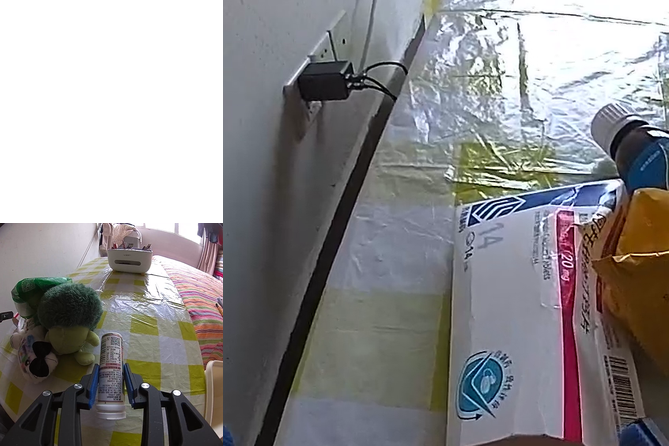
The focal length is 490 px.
Distance of the blue label near (660, 157) from the lens?
(A) 21.9 centimetres
(B) 10.5 centimetres
(A) 21.9 centimetres
camera to point (361, 272) distance pls
(A) 42.5 centimetres
(B) 78.3 centimetres
(C) 23.0 centimetres
(D) 144.4 centimetres
(C) 23.0 centimetres
Find the depth of point (646, 71).
(A) 24.4 centimetres
(B) 51.6 centimetres
(C) 16.8 centimetres
(D) 35.5 centimetres
(D) 35.5 centimetres
Depth reading at point (227, 205)?
(A) 145.6 centimetres
(B) 47.6 centimetres
(C) 83.3 centimetres
(B) 47.6 centimetres
Between point (624, 39) and point (306, 266), which is nearer the lens?
(A) point (624, 39)
(B) point (306, 266)
(A) point (624, 39)
